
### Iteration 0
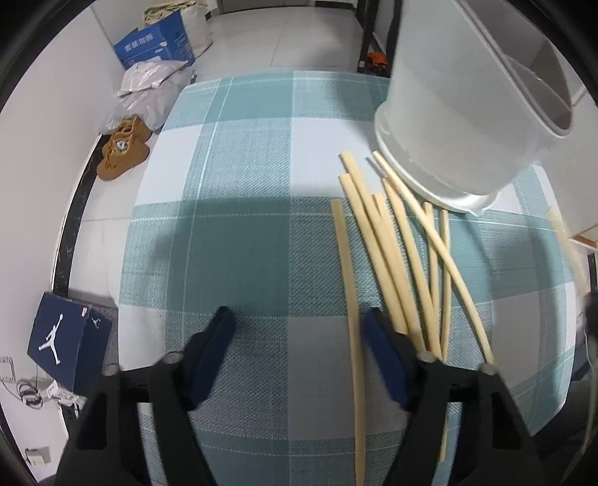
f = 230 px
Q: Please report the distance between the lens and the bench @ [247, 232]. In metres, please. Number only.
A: 0.130

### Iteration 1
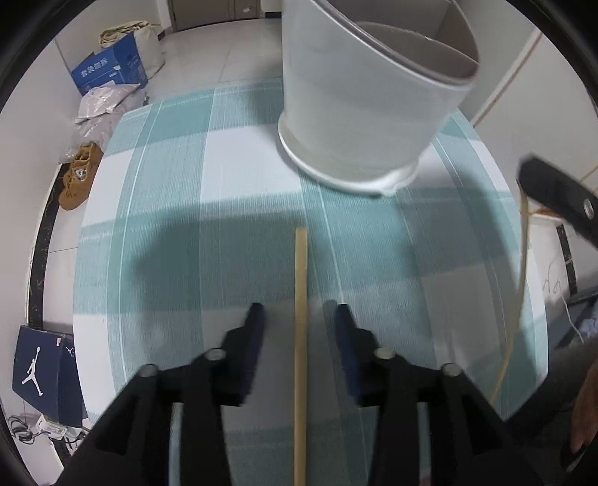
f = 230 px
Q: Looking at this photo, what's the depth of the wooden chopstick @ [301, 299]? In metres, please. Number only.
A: 0.143
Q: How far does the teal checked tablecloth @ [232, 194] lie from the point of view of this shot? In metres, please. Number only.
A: 0.164
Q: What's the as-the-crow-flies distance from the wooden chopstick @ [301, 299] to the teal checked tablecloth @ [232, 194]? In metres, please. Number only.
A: 0.092
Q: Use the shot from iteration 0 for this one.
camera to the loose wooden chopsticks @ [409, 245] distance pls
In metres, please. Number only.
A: 0.125
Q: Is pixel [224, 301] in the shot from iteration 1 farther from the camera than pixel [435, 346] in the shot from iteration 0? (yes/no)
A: yes
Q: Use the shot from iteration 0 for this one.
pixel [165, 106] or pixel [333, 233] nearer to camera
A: pixel [333, 233]
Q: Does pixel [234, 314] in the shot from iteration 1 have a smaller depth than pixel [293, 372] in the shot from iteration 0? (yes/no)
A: no
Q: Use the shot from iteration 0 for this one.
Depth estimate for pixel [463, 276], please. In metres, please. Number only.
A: 0.122
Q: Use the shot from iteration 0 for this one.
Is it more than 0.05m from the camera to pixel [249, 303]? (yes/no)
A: yes
